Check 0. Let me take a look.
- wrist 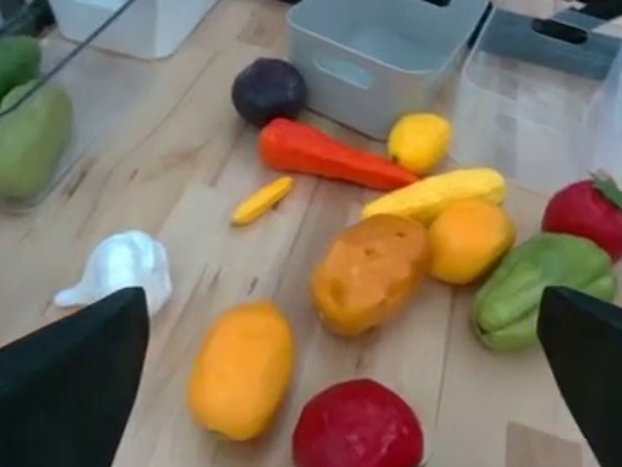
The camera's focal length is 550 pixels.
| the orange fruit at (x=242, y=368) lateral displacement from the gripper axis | Left 38 mm. |
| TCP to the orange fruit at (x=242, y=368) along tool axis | 150 mm. |
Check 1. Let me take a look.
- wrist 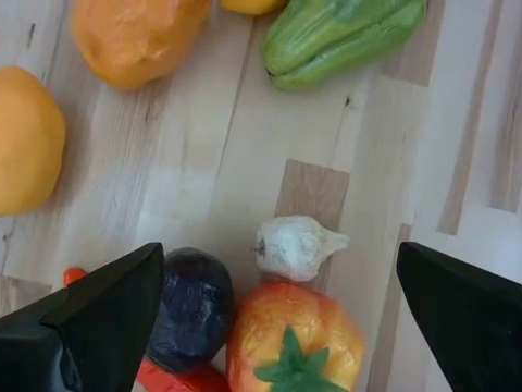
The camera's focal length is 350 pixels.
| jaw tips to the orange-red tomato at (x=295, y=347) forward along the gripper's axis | 46 mm. |
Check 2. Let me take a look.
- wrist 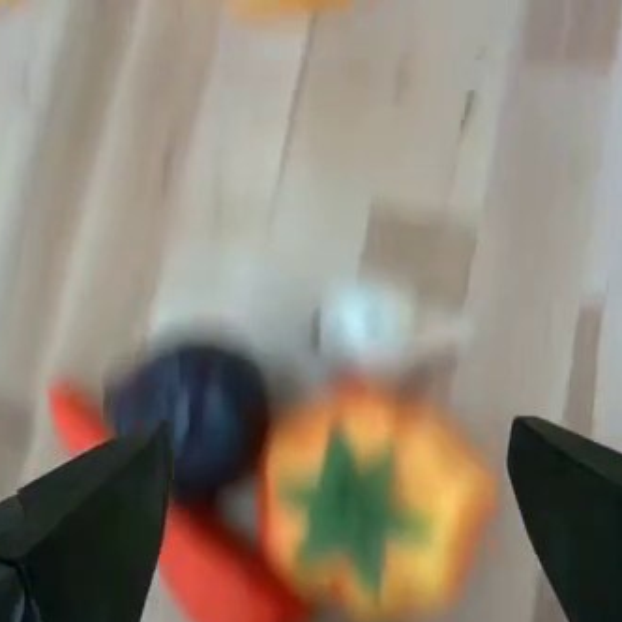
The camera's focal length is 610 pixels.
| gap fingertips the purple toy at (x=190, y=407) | 103 mm. |
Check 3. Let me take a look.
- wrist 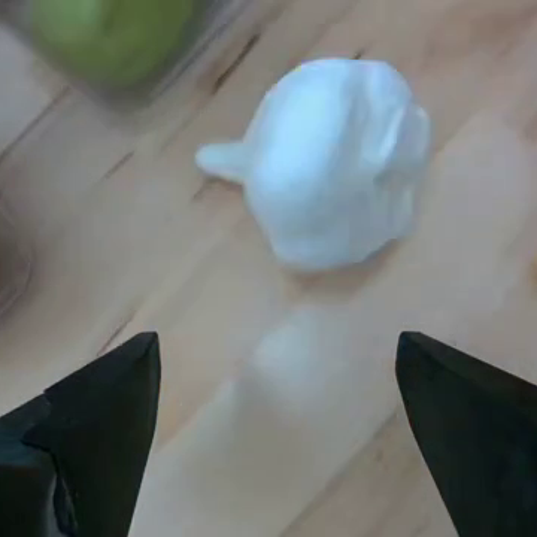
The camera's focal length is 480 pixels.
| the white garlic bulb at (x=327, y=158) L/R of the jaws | Right. |
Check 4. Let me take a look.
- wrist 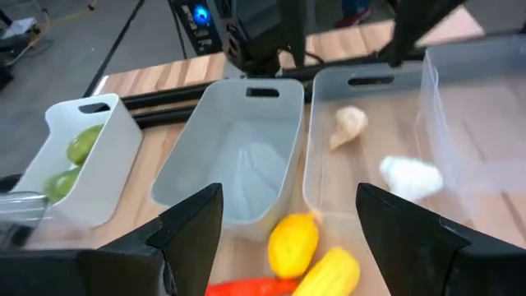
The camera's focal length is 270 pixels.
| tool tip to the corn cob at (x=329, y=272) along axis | 94 mm. |
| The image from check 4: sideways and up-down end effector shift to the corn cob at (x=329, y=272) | Right 49 mm, then down 133 mm. |
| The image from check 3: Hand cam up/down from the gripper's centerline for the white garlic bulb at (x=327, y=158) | Up. |
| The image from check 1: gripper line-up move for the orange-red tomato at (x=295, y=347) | Right 13 mm, then down 76 mm. |
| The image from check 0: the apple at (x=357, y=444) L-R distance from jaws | Right 20 mm. |
